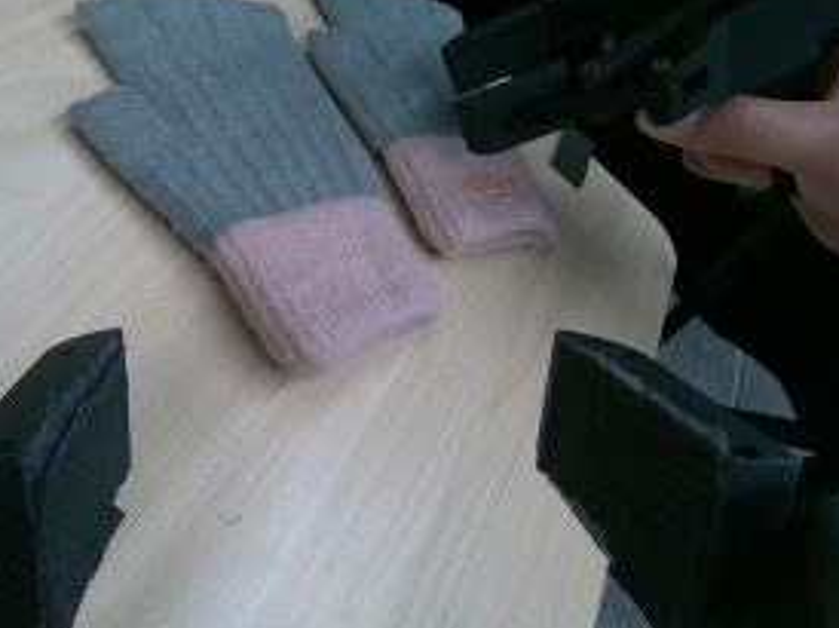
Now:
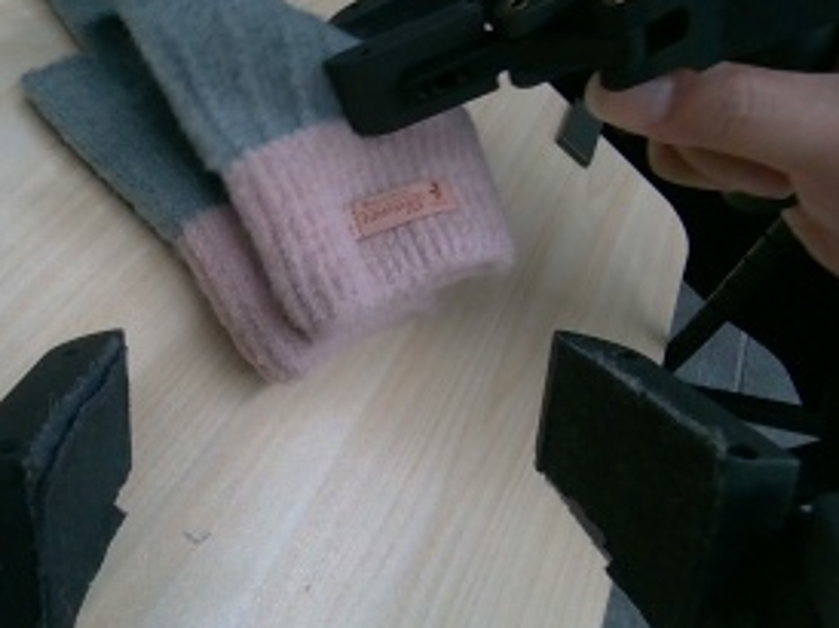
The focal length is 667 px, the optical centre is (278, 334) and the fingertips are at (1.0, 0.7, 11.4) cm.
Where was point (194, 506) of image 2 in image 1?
[227, 492]
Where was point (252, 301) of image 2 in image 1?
[280, 305]
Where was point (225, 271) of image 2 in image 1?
[255, 278]
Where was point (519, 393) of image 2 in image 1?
[519, 394]
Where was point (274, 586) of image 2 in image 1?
[300, 564]
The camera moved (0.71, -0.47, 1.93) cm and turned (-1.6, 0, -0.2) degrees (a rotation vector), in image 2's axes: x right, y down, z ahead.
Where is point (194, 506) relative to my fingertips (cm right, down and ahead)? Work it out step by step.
Match in image 1: (227, 492)
Lens distortion: small
With the camera's turn undone = (227, 492) rotated by (1.6, 0, 0.2) degrees = (227, 472)
Shift in y = 472 − 506 = -34 px
Pixels from centre = 472 − 334 = 138 px
Depth = (focal length × move down − pixels from centre × move ahead) / shift = (667 × (-0.47) − 138 × 1.93) / (-34) = (-313.49 − 266.34) / (-34) = -579.83 / (-34) = 17.1 cm
Right of the camera = (x − centre x) × depth / focal length = (194 − 278) × 17.1 / 667 = -2.2 cm
Down from the camera = (y − centre y) × depth / focal length = (506 − 334) × 17.1 / 667 = 4.4 cm
Offset = (right, down, depth) − fingertips = (-2.2, 4.4, 17.1) − (1.0, 0.7, 11.4) = (-3.2, 3.7, 5.7) cm
Is that point where the fingertips would close? no
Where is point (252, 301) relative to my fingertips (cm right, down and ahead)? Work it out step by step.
Match in image 1: (280, 305)
Lens distortion: small
With the camera's turn undone = (280, 305) rotated by (1.6, 0, 0.2) degrees = (280, 286)
Shift in x = 280 − 252 = 28 px
Pixels from centre = 280 − 278 = 2 px
Depth = (focal length × move right − pixels from centre × move ahead) / shift = (667 × 0.71 − 2 × 1.93) / 28 = (473.57 − 3.86) / 28 = 469.71 / 28 = 16.8 cm
Right of the camera = (x − centre x) × depth / focal length = (252 − 278) × 16.8 / 667 = -0.7 cm
Down from the camera = (y − centre y) × depth / focal length = (301 − 334) × 16.8 / 667 = -0.8 cm
Offset = (right, down, depth) − fingertips = (-0.7, -0.8, 16.8) − (1.0, 0.7, 11.4) = (-1.7, -1.5, 5.4) cm
Is that point where the fingertips would close? no
